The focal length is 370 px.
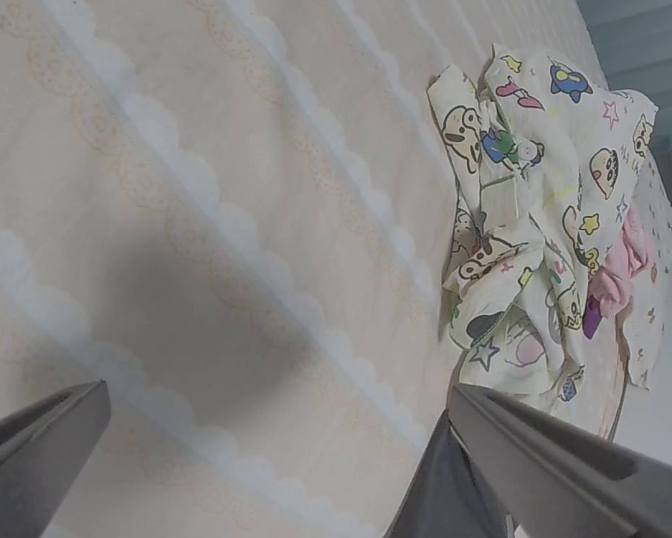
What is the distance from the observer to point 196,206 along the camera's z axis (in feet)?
0.472

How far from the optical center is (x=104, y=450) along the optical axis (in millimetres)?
122

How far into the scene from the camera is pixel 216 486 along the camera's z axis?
0.155 m

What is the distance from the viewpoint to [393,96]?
0.744ft

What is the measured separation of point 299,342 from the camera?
185mm

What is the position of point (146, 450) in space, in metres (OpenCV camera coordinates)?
(-0.073, 0.076, 0.133)

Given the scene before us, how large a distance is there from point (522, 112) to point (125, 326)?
30.7cm

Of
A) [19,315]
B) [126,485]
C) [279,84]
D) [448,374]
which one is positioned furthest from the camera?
[448,374]

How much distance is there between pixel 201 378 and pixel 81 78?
0.130 meters

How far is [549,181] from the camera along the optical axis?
26.4 cm

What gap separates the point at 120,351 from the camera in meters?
0.125

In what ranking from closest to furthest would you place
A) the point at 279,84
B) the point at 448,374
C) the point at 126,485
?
the point at 126,485
the point at 279,84
the point at 448,374

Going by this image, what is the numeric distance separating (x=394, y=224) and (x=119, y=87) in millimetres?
169

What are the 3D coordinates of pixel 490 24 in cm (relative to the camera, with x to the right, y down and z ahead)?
(17.7, -25.5, 34.2)

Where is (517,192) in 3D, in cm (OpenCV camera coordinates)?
(12.9, -5.0, 25.1)

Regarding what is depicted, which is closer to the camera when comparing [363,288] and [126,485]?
[126,485]

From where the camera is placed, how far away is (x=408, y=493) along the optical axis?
255 millimetres

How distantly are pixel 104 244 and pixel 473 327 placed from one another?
0.720 ft

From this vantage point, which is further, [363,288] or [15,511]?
[363,288]

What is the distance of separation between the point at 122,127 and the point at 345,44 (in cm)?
14.3

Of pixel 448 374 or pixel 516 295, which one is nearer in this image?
pixel 516 295

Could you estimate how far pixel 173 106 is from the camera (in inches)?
5.23

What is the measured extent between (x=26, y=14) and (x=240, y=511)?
23.6cm
